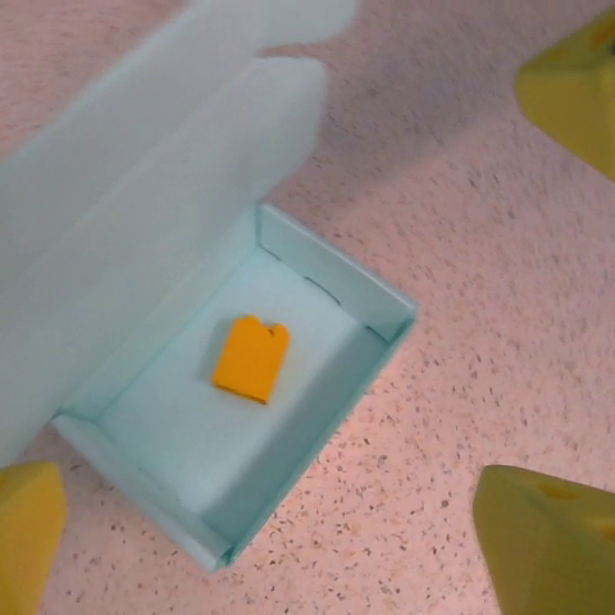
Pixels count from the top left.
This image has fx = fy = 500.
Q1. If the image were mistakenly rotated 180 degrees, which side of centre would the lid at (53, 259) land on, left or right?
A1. right

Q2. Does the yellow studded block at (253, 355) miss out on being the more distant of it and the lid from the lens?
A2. no

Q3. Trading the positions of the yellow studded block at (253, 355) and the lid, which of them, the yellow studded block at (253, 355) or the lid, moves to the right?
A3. the lid

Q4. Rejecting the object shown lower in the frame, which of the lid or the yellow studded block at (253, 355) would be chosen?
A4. the lid

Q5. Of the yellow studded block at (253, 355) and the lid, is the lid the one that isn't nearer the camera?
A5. no

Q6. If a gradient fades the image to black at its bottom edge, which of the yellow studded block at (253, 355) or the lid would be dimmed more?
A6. the yellow studded block

